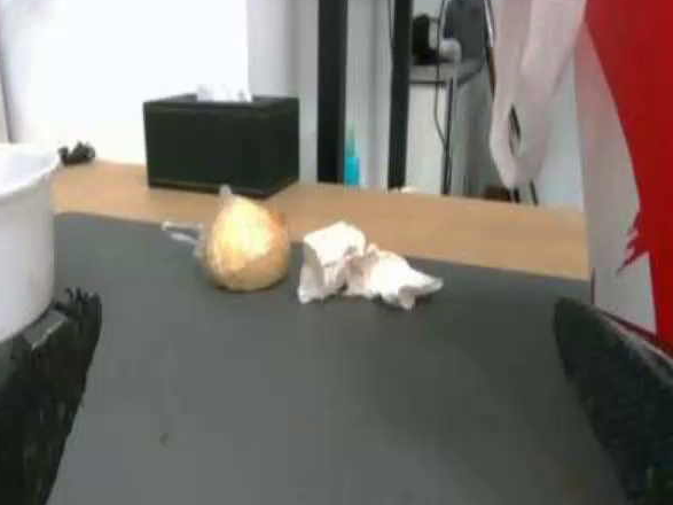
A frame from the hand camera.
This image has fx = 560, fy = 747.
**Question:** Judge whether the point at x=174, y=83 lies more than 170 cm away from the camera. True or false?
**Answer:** false

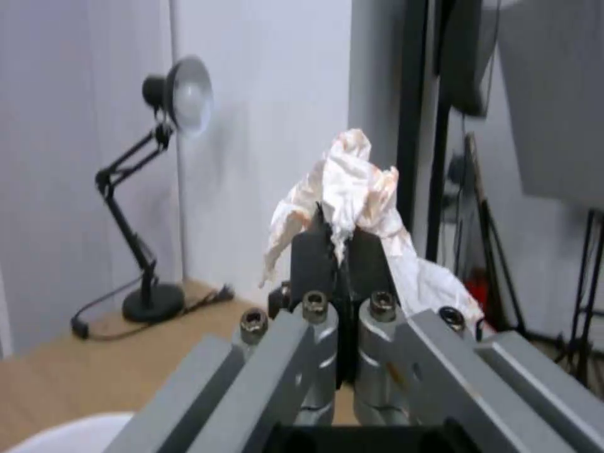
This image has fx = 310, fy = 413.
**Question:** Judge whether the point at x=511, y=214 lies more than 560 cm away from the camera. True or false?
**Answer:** false

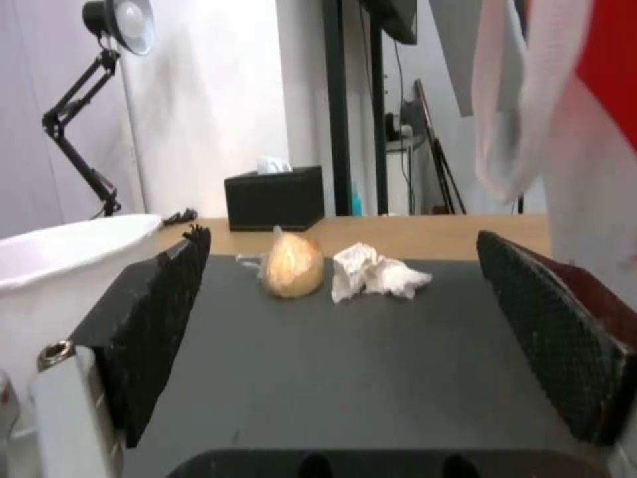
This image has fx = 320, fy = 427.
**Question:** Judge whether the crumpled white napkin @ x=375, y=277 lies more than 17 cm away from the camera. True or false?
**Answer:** true

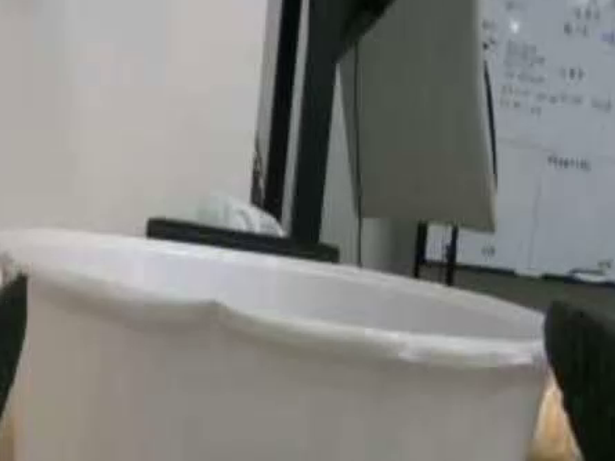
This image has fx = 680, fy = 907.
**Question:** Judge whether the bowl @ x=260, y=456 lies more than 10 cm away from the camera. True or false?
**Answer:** true

